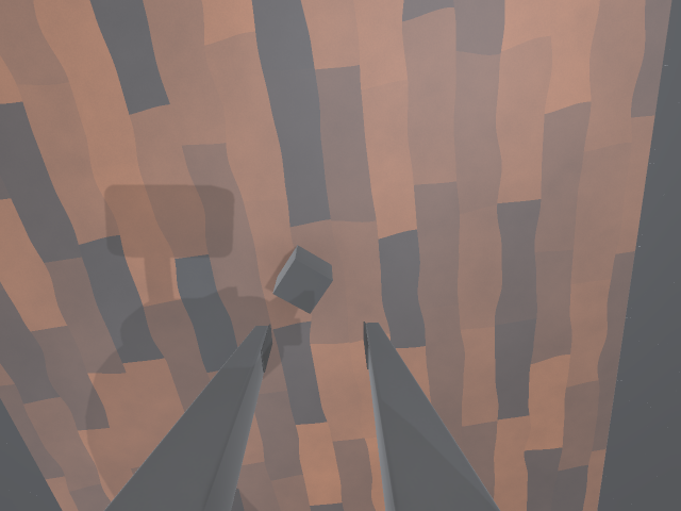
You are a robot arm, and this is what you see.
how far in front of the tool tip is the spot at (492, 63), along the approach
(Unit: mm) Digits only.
123
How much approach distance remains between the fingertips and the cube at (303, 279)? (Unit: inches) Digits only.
3.4
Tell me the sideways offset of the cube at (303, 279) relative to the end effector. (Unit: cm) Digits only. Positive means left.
1.3
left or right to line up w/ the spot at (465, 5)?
right
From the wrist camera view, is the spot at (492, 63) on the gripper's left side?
no
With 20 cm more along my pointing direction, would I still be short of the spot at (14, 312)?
no
